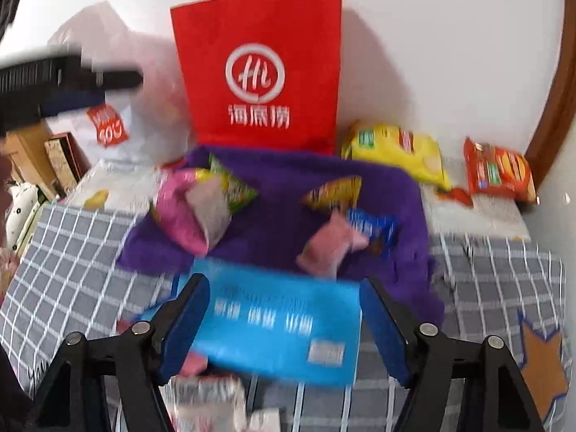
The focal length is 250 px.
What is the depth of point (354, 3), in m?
0.274
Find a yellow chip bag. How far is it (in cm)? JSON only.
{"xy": [383, 144], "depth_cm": 36.5}
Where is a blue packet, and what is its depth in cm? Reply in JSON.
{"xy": [269, 322], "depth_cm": 17.6}
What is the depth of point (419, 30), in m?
0.279
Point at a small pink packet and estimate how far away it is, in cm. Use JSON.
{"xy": [324, 252], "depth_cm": 25.3}
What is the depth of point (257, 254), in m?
0.284
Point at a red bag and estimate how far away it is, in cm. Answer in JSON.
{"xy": [274, 45], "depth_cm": 26.0}
